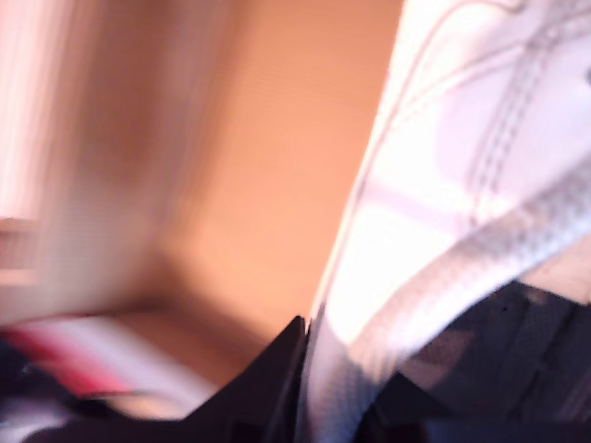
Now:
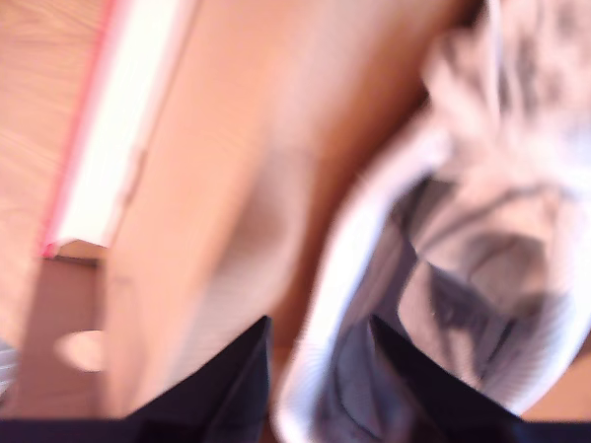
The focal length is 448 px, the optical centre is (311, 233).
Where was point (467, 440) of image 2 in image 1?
on the gripper
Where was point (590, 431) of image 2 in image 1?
on the gripper
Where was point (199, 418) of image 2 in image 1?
on the gripper
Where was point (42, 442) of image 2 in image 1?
on the gripper
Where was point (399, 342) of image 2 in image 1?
on the gripper
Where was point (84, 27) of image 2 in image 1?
out of view
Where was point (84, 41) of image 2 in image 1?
out of view
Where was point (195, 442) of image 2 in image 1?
on the gripper
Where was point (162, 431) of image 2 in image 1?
on the gripper
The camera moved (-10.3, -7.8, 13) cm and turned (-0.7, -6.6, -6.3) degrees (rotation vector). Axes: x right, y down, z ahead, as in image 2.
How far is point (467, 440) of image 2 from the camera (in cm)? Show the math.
Match in image 1: it moves with the camera, so can't triangulate
Estimated depth ≈ 6.8 cm
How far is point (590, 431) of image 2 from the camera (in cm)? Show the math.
Match in image 1: it moves with the camera, so can't triangulate
Estimated depth ≈ 5.6 cm
